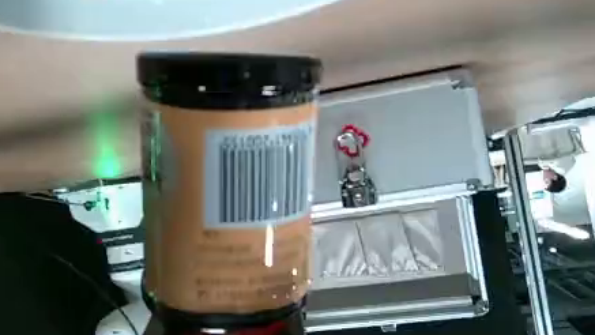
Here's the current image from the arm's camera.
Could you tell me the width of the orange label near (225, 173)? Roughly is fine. 37 millimeters.
